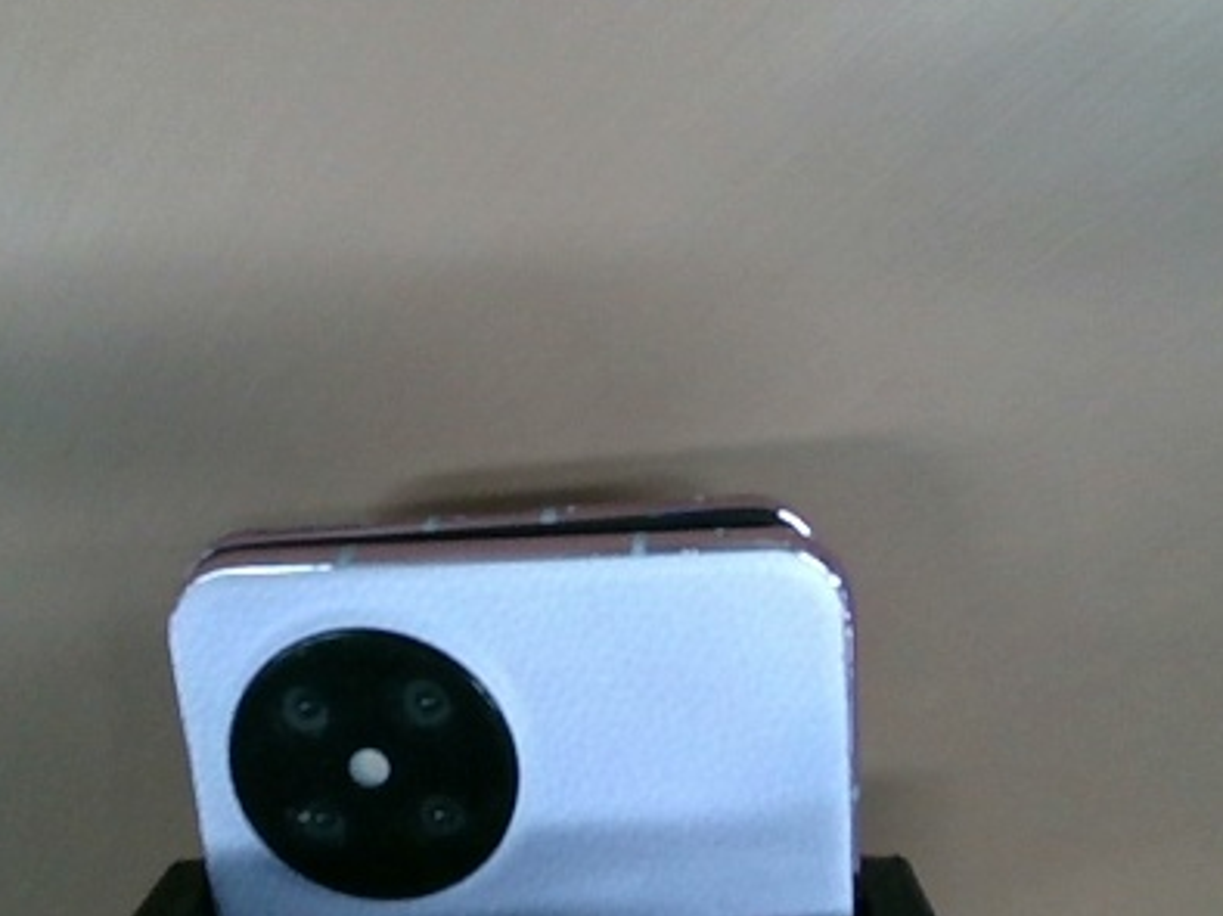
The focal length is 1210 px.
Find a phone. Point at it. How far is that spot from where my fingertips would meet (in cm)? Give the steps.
Where the fingertips would meet: pixel (542, 892), depth ≈ 16.4 cm
Phone: pixel (523, 759), depth ≈ 12.6 cm
Ahead = object depth - fingertip depth = 12.6 - 16.4 = -3.8 cm
Right of the fingertips ≈ 0.0 cm
Down from the fingertips ≈ -2.8 cm
Distance = √(ahead² + right² + down²) = √((-3.8)² + 0.0² + (-2.8)²) = 4.7 cm
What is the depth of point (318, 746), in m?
0.13
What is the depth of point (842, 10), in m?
0.15
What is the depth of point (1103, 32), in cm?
15.4
